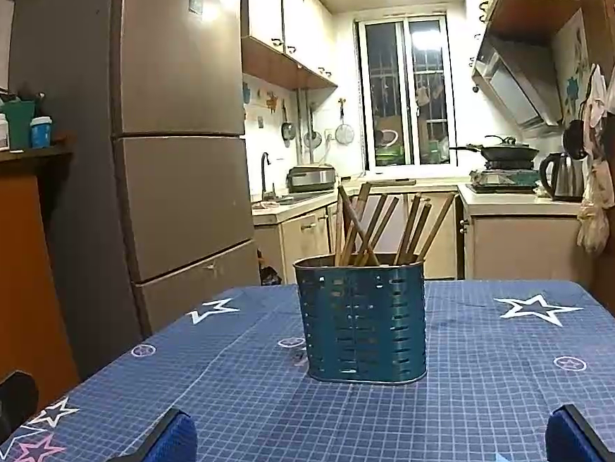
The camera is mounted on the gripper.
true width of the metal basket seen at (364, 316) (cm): 14.0
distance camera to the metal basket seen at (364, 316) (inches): 18.9
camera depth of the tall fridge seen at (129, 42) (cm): 79.1
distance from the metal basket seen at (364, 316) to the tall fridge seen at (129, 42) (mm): 874
